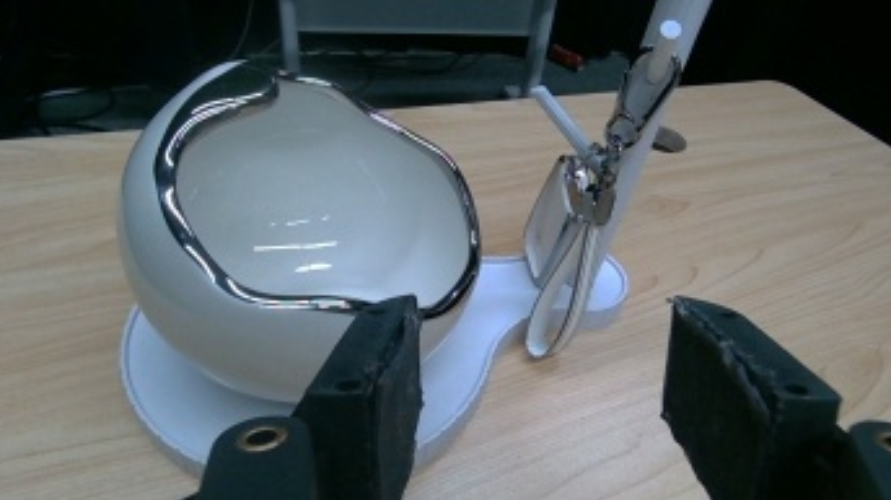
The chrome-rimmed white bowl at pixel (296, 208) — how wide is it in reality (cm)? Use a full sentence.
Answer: The physical width of the chrome-rimmed white bowl at pixel (296, 208) comes out to 12.1cm.
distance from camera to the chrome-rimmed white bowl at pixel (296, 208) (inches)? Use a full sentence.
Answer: The range from the camera to the chrome-rimmed white bowl at pixel (296, 208) is 10.3in.
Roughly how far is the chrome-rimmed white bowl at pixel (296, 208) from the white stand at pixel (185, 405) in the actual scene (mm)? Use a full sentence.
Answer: The straight-line distance between the chrome-rimmed white bowl at pixel (296, 208) and the white stand at pixel (185, 405) is 98mm.
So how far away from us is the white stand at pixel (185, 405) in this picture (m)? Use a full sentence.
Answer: Seen from the camera, the white stand at pixel (185, 405) lies at a depth of 0.231m.
